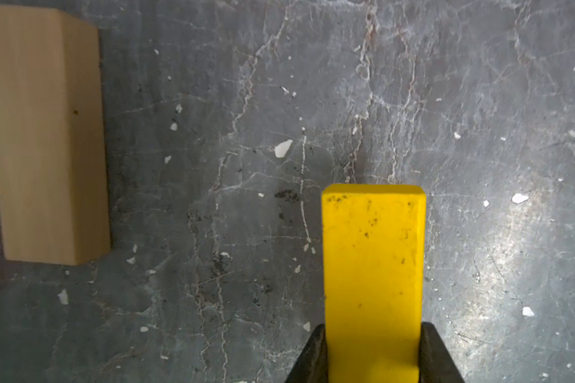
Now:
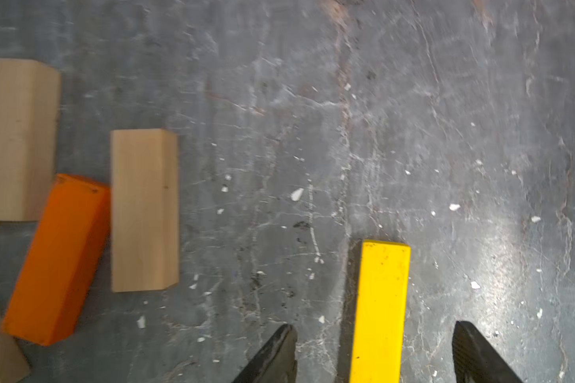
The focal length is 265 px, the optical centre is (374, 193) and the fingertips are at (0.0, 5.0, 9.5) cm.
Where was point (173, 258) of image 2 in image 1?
[99, 219]
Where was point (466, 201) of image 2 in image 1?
[540, 193]
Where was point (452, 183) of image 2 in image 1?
[524, 161]
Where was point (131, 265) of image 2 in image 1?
[28, 223]
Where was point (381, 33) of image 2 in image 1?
out of view
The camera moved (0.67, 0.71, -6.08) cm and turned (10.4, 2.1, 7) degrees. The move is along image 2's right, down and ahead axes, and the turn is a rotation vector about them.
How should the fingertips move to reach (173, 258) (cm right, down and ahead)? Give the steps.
Same point in image 1: (99, 219)
Lens distortion: small
With the camera's turn undone = (99, 219) rotated by (-10.4, -2.1, -7) degrees = (73, 309)
Disparity in x = 73 - 173 = -100 px
Pixels from centre = 73 - 374 = -301 px
Depth = (focal length · move right - pixels from centre · move ahead) / disparity = (265 · 0.67 - (-301) · (-6.08)) / (-100) = (177.55 - 1830.08) / (-100) = -1652.53 / (-100) = 16.5 cm
Right of the camera ≈ -12.6 cm
Down from the camera ≈ 3.8 cm
From the fingertips = (right, down, depth) - fingertips = (-12.6, 3.8, 16.5) - (0.0, 5.0, 9.5) = (-12.6, -1.2, 7.0) cm
Between the fingers? no
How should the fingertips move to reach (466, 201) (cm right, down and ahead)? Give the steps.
Same point in image 1: (540, 193)
Lens distortion: small
With the camera's turn undone = (540, 193) rotated by (-10.4, -2.1, -7) degrees = (530, 221)
Disparity in x = 530 - 466 = 64 px
Pixels from centre = 530 - 374 = 156 px
Depth = (focal length · move right - pixels from centre · move ahead) / disparity = (265 · 0.67 - 156 · (-6.08)) / 64 = (177.55 - (-948.48)) / 64 = 1126.03 / 64 = 17.6 cm
Right of the camera = (x - centre x) · depth / focal length = (466 - 374) · 17.6 / 265 = 6.1 cm
Down from the camera = (y - centre y) · depth / focal length = (201 - 193) · 17.6 / 265 = 0.5 cm
From the fingertips = (right, down, depth) - fingertips = (6.1, 0.5, 17.6) - (0.0, 5.0, 9.5) = (6.1, -4.5, 8.1) cm
Between the fingers? no
